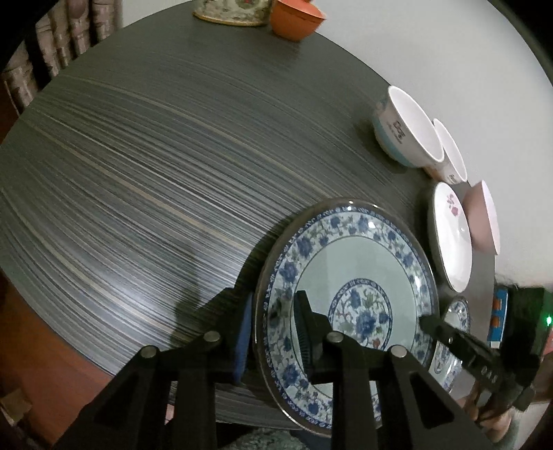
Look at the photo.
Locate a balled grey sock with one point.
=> I can't tell, because I don't see any balled grey sock.
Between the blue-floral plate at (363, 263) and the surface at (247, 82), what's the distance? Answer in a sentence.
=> The distance of the blue-floral plate at (363, 263) from the surface at (247, 82) is about 8.5 in.
